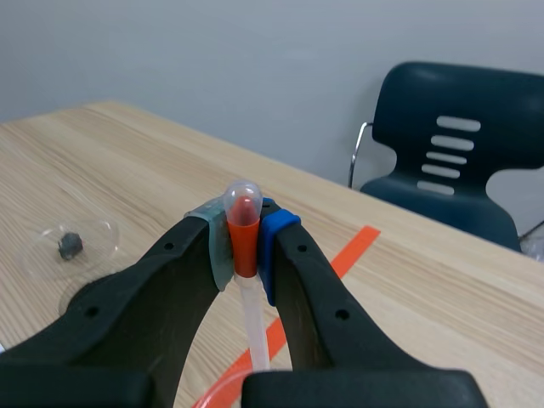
Q1. I want the one farther from the camera, the spot at (132, 150) or the spot at (376, 286).
A1. spot at (132, 150)

Q2. For the log: distance between the spot at (132, 150) and the spot at (240, 34), in cm? Digits only.
A2. 55.6

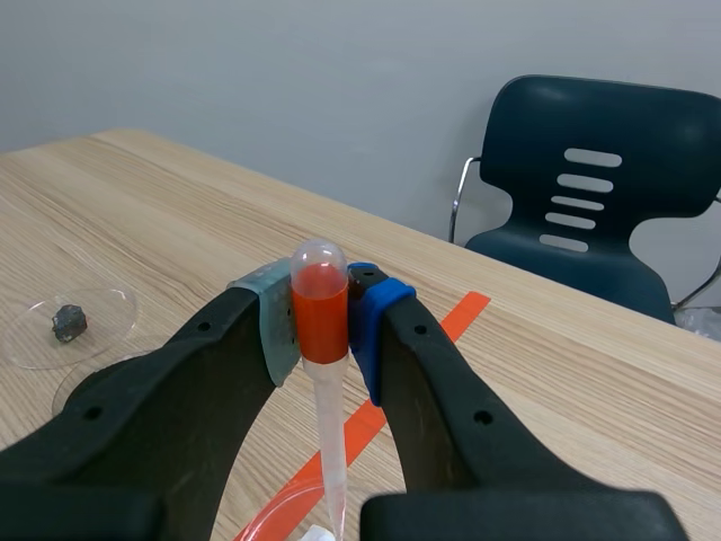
Q3. I want the one farther from the camera, the spot at (430, 304) or the spot at (178, 416).
A3. spot at (430, 304)

Q4. For the log: distance between the spot at (44, 202) and the spot at (311, 401), in cm? Digits only.
A4. 43.4

